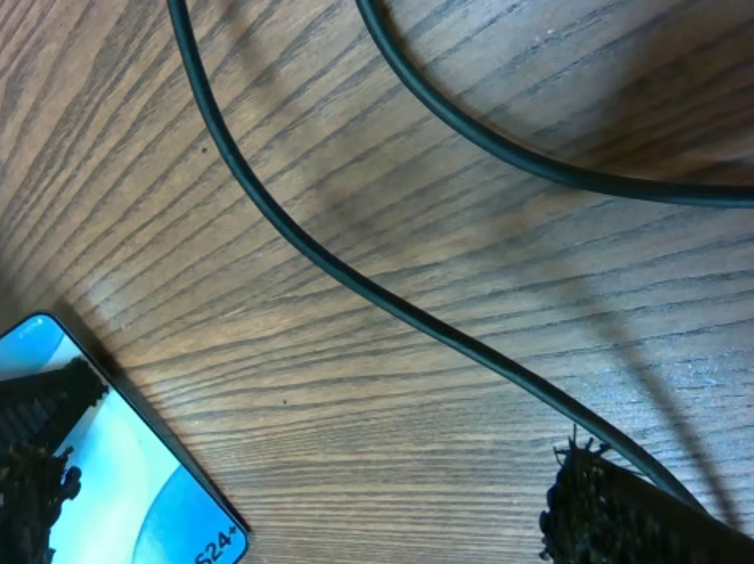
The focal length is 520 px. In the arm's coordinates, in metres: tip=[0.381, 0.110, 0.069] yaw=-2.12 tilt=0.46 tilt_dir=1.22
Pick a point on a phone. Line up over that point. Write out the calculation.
Phone: at (147, 520)
Where the gripper would land: (427, 282)
Error right in the picture ≈ -0.110 m
Error up in the picture ≈ -0.141 m
Picture right, in the arm's axes = (cos(yaw), sin(yaw)) = (cos(-2.12), sin(-2.12)) = (-0.522, -0.853)
Picture up, in the arm's axes = (-sin(yaw), cos(yaw)) = (0.853, -0.522)
Move = error right × picture right + error up × picture up = -0.110 × (-0.522, -0.853) + (-0.141) × (0.853, -0.522) = (-0.063, 0.167) m
Target = tip + move = (0.381, 0.110) + (-0.063, 0.167) = (0.318, 0.277) m
Length of the move = √((-0.063)² + 0.167²) = 0.178 m
Lined up before the move (within 0.02 m)? 0.178 ≥ 0.02, so no
